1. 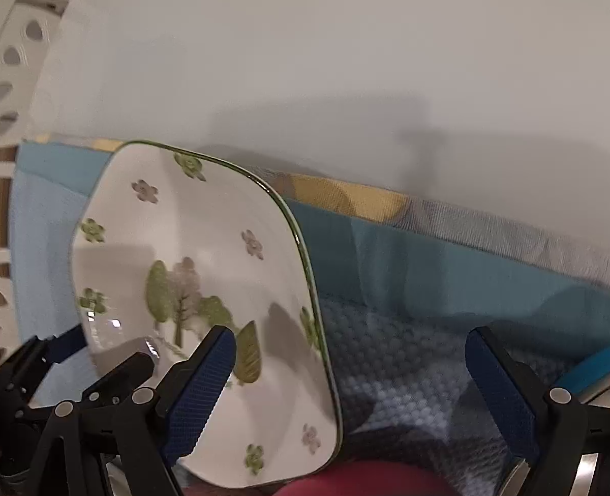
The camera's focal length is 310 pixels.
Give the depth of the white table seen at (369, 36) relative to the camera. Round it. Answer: around 11 centimeters
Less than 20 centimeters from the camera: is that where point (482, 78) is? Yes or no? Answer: yes
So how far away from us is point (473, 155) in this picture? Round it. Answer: around 10 centimeters
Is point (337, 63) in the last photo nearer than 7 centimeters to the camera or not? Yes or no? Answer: no
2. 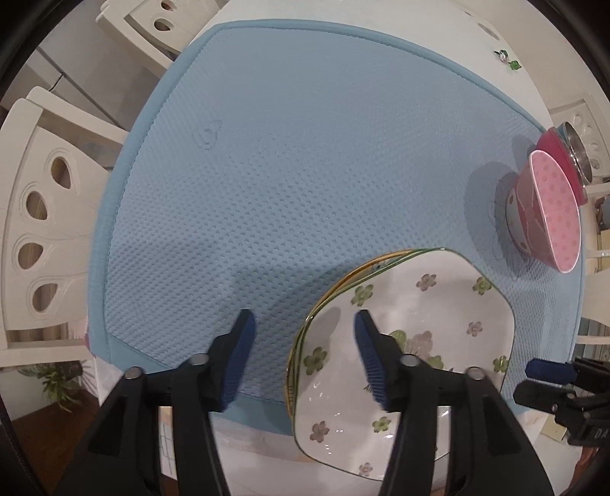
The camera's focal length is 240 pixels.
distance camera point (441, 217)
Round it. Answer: around 17 centimeters
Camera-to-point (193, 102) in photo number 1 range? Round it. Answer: around 15 centimeters
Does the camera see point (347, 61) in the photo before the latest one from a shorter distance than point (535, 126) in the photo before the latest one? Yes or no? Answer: no
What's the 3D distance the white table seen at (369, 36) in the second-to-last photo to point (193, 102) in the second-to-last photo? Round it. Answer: around 10 centimeters
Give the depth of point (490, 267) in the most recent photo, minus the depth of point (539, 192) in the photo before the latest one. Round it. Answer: 7 centimeters
